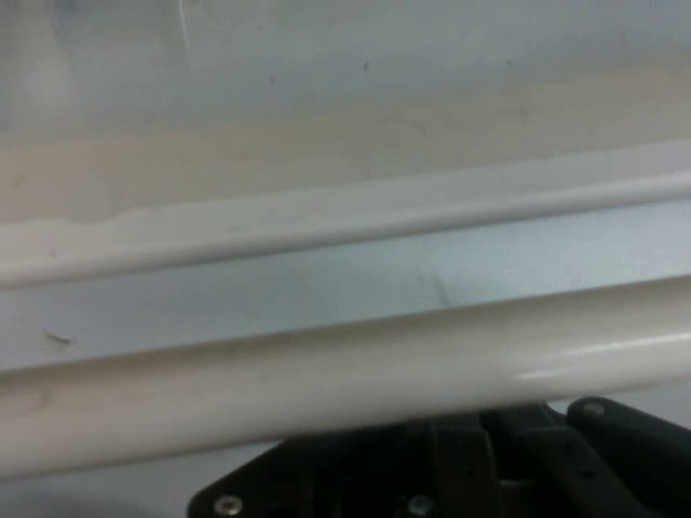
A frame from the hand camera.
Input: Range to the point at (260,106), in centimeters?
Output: Looks like 27 cm.
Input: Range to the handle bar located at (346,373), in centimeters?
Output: Looks like 13 cm.
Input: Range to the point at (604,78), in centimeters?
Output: Looks like 28 cm.
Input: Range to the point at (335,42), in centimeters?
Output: Looks like 28 cm.
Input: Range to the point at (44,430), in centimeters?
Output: Looks like 13 cm.
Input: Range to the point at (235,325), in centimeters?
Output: Looks like 25 cm.
